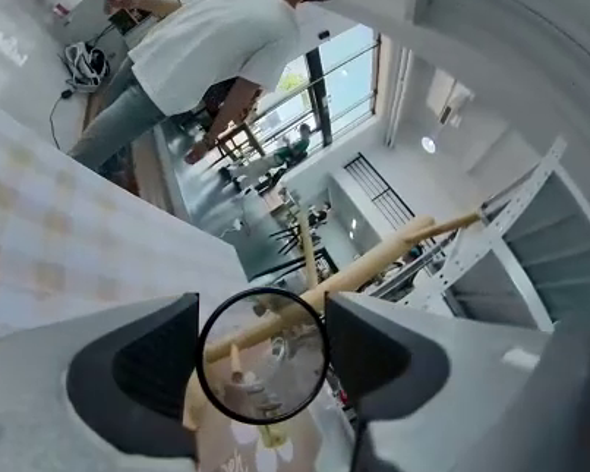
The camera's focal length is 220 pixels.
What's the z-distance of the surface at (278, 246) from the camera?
4.38m

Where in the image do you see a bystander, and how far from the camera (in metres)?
(205, 34), 0.52m

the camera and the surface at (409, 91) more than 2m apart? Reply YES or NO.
YES

